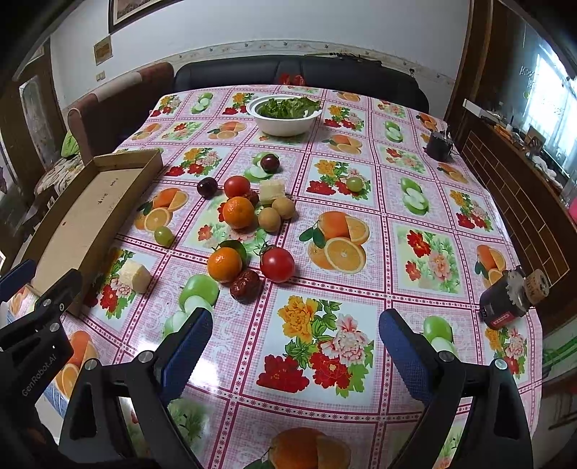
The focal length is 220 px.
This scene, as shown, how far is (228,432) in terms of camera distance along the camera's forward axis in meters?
0.123

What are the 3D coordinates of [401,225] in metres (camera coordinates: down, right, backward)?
(-0.030, 0.141, -0.268)

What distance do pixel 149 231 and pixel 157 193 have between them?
0.082 m

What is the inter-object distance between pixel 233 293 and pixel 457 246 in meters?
0.294

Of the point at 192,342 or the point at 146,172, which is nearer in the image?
the point at 192,342

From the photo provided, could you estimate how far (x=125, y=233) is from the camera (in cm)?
23.9

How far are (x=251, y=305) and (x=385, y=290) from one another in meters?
0.135

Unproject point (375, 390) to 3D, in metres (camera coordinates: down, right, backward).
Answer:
(0.120, 0.068, -0.150)

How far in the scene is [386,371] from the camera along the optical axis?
16.1cm

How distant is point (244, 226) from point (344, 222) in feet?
0.393

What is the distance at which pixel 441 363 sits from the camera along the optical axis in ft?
0.200

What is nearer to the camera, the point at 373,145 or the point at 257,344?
the point at 257,344

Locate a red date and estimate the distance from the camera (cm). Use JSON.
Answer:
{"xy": [245, 286], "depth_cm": 19.1}

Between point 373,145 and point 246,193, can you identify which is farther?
point 373,145

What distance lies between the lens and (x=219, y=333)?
7.02 inches

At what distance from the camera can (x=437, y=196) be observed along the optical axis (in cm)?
31.2

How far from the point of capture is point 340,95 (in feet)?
1.548

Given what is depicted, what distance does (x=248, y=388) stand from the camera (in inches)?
5.88

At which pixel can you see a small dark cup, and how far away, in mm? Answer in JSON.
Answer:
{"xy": [438, 146], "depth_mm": 377}
